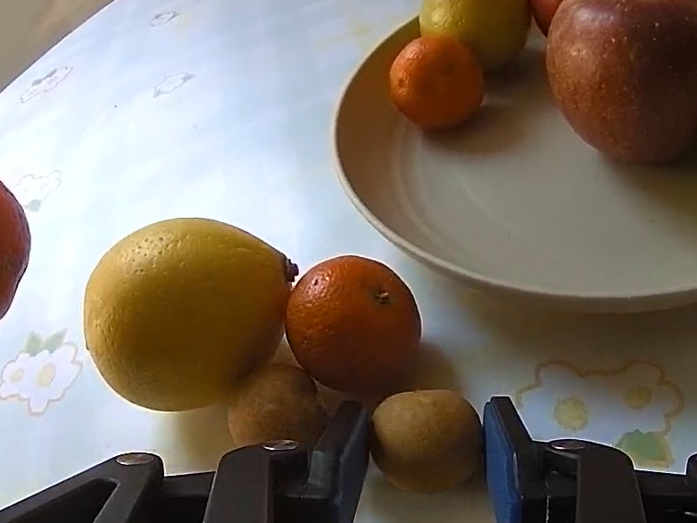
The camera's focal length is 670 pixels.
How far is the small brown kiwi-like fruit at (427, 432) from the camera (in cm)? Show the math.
Real size ≈ 2.2 cm
Edge pixels: (427, 390), (427, 493)
Size in the image = 493 − 390 = 103 px
Distance = focal length × real size ÷ size in the image = 670 × 2.2 ÷ 103 = 14.3 cm
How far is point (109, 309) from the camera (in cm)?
16.5
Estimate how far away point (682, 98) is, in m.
0.182
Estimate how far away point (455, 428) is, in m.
0.136
